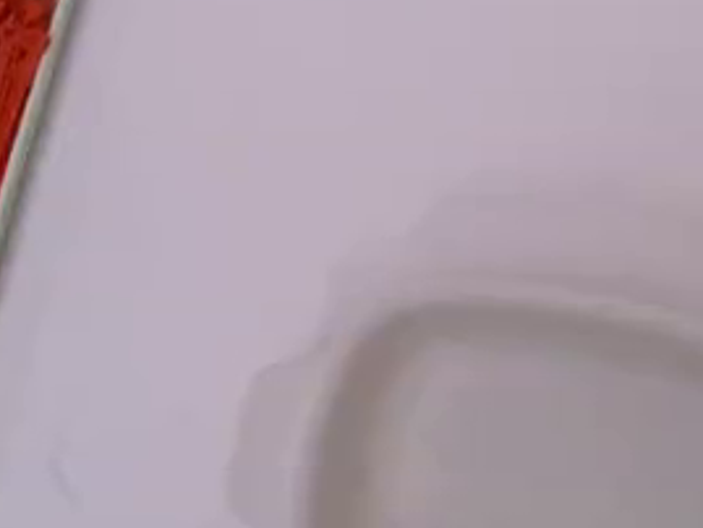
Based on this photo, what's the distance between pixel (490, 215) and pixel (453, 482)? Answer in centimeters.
10.5cm
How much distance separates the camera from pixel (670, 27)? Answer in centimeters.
40.5cm
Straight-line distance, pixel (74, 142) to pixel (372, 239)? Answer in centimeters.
13.2cm
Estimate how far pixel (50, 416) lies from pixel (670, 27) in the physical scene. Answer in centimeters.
29.4cm
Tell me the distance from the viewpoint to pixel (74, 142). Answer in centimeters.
44.4cm
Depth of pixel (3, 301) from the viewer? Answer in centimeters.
43.9cm
